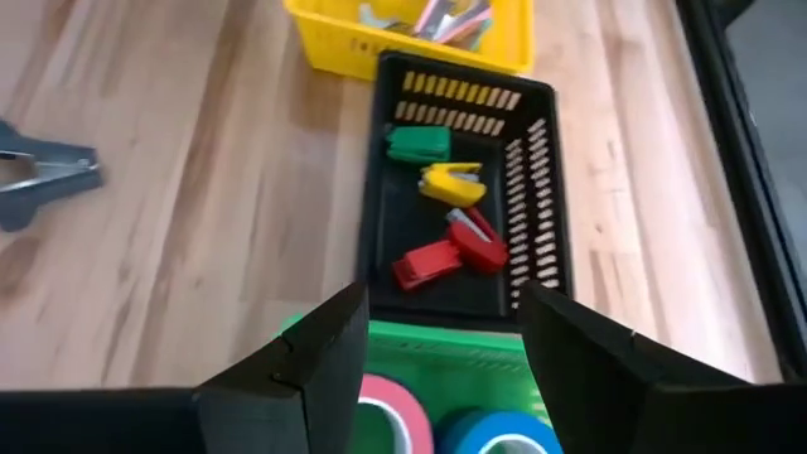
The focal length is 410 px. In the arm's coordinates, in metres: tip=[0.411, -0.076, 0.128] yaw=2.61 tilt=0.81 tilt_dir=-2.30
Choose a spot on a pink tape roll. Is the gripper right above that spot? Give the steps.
Pink tape roll: at (382, 395)
Going straight down, the gripper lands at: (398, 343)
Gap right in the picture: about -0.006 m
Gap up in the picture: about -0.021 m
Picture right, in the arm's axes = (cos(yaw), sin(yaw)) = (cos(2.61), sin(2.61)) = (-0.862, 0.507)
Picture up, in the arm's axes = (-sin(yaw), cos(yaw)) = (-0.507, -0.862)
Move = gap right * picture right + gap up * picture up = -0.006 * (-0.862, 0.507) + (-0.021) * (-0.507, -0.862) = (0.016, 0.015) m
Target = tip + move = (0.411, -0.076) + (0.016, 0.015) = (0.427, -0.061) m
Length of the move = sqrt(0.016^2 + 0.015^2) = 0.022 m
Lined up (within 0.02 m)? 0.022 >= 0.02, so no
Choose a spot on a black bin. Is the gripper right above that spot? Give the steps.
Black bin: at (494, 107)
Going straight down, the gripper lands at: (398, 343)
Gap right in the picture: about 0.064 m
Gap up in the picture: about 0.154 m
Picture right, in the arm's axes = (cos(yaw), sin(yaw)) = (cos(2.61), sin(2.61)) = (-0.862, 0.507)
Picture up, in the arm's axes = (-sin(yaw), cos(yaw)) = (-0.507, -0.862)
Move = gap right * picture right + gap up * picture up = 0.064 * (-0.862, 0.507) + 0.154 * (-0.507, -0.862) = (-0.133, -0.100) m
Target = tip + move = (0.411, -0.076) + (-0.133, -0.100) = (0.278, -0.176) m
Length of the move = sqrt((-0.133)^2 + (-0.100)^2) = 0.166 m
Lined up (within 0.02 m)? 0.166 >= 0.02, so no
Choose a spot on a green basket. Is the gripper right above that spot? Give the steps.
Green basket: at (463, 370)
Going straight down, the gripper lands at: (398, 343)
Gap right in the picture: about 0.047 m
Gap up in the picture: about -0.005 m
Picture right, in the arm's axes = (cos(yaw), sin(yaw)) = (cos(2.61), sin(2.61)) = (-0.862, 0.507)
Picture up, in the arm's axes = (-sin(yaw), cos(yaw)) = (-0.507, -0.862)
Move = gap right * picture right + gap up * picture up = 0.047 * (-0.862, 0.507) + (-0.005) * (-0.507, -0.862) = (-0.038, 0.028) m
Target = tip + move = (0.411, -0.076) + (-0.038, 0.028) = (0.373, -0.048) m
Length of the move = sqrt((-0.038)^2 + 0.028^2) = 0.047 m
Lined up (within 0.02 m)? 0.047 >= 0.02, so no
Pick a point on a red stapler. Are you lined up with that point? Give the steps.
Red stapler: at (474, 238)
Going straight down, the gripper lands at: (398, 343)
Gap right in the picture: about 0.051 m
Gap up in the picture: about 0.067 m
Picture right, in the arm's axes = (cos(yaw), sin(yaw)) = (cos(2.61), sin(2.61)) = (-0.862, 0.507)
Picture up, in the arm's axes = (-sin(yaw), cos(yaw)) = (-0.507, -0.862)
Move = gap right * picture right + gap up * picture up = 0.051 * (-0.862, 0.507) + 0.067 * (-0.507, -0.862) = (-0.078, -0.032) m
Target = tip + move = (0.411, -0.076) + (-0.078, -0.032) = (0.333, -0.108) m
Length of the move = sqrt((-0.078)^2 + (-0.032)^2) = 0.084 m
Lined up (within 0.02 m)? 0.084 >= 0.02, so no
